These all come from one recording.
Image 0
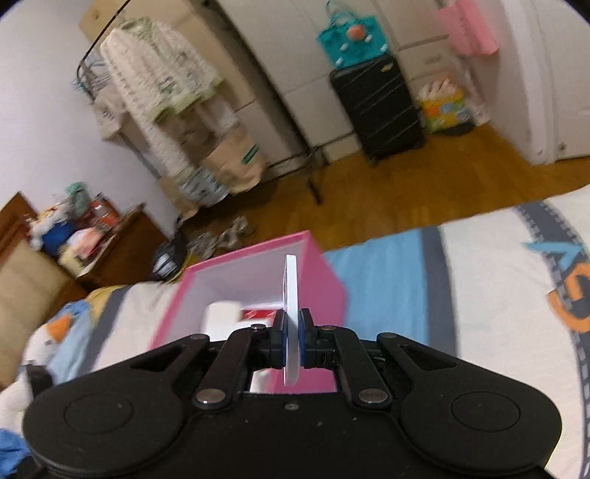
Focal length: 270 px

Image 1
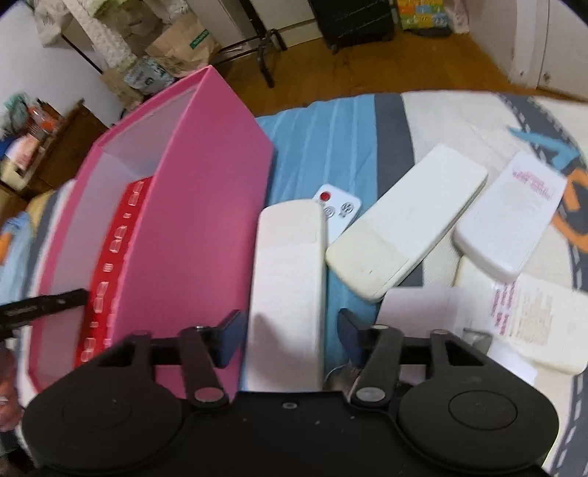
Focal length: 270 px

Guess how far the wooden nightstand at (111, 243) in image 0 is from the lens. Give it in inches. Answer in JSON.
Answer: {"answer_in": 39.2}
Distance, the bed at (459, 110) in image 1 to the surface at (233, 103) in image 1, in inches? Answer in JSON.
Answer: {"answer_in": 8.6}
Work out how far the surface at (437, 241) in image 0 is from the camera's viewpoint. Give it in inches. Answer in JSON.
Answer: {"answer_in": 13.4}
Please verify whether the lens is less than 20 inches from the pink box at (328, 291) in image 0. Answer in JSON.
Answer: {"answer": true}
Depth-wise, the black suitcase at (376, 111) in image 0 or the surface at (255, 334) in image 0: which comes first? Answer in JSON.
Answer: {"answer": "surface at (255, 334) in image 0"}
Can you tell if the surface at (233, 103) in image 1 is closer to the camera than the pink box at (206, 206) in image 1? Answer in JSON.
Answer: {"answer": false}
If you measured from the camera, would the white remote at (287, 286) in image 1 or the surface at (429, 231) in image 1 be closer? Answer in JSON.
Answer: {"answer": "surface at (429, 231) in image 1"}
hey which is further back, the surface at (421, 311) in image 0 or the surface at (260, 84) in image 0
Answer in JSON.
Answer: {"answer": "surface at (260, 84) in image 0"}
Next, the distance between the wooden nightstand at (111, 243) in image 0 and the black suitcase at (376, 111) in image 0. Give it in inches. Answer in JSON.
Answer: {"answer_in": 54.2}
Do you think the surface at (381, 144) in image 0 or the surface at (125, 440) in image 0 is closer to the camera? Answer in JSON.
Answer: {"answer": "surface at (125, 440) in image 0"}
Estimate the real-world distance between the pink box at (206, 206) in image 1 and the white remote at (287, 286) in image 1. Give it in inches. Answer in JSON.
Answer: {"answer_in": 3.0}
